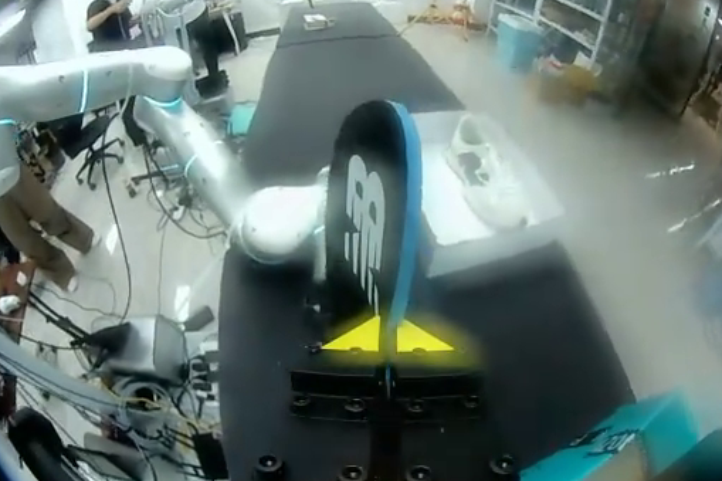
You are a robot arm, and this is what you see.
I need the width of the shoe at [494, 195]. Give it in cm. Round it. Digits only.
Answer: 11
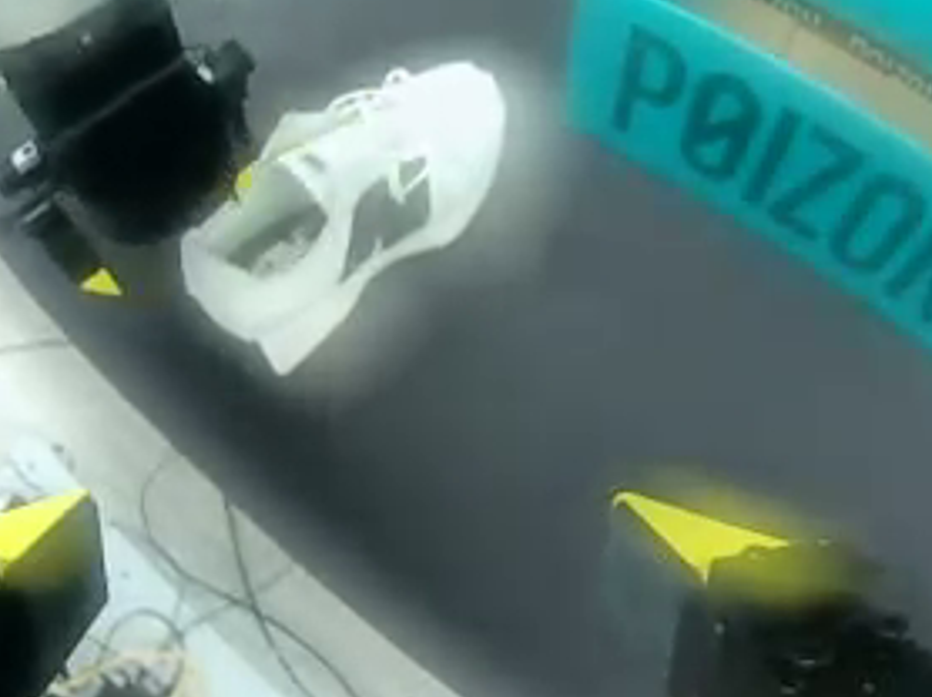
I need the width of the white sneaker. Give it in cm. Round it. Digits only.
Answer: 13
